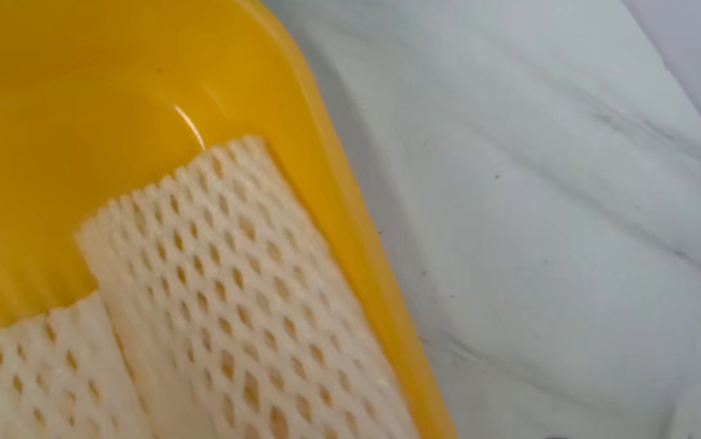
Q1. how much behind the surface at 252,183 is the surface at 576,121
A rough figure will do.
A1. Approx. 15 cm.

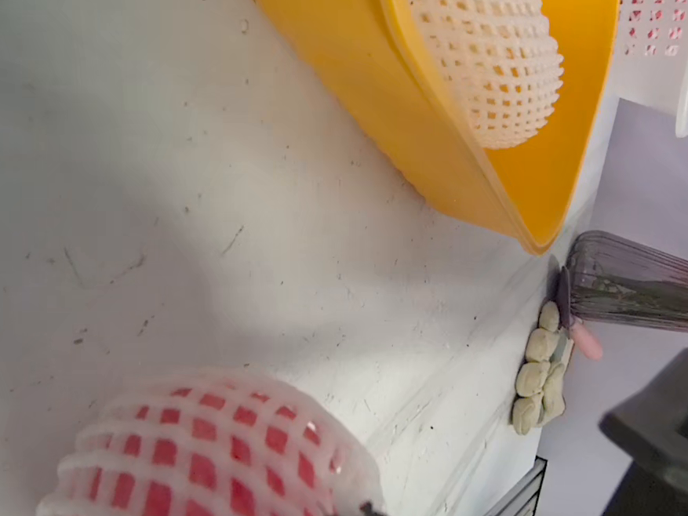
Q2. how much behind the surface at 26,141 is the surface at 239,197
A rough figure will do.
A2. Approx. 6 cm.

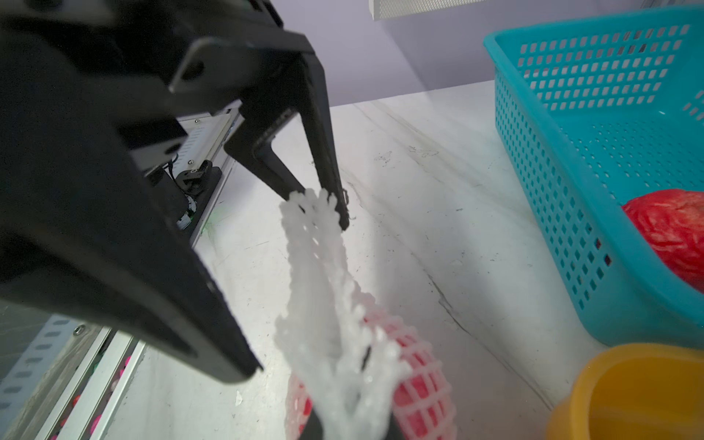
Q3. how much behind the surface at 549,416 is the surface at 532,57
A rough figure will do.
A3. Approx. 16 cm.

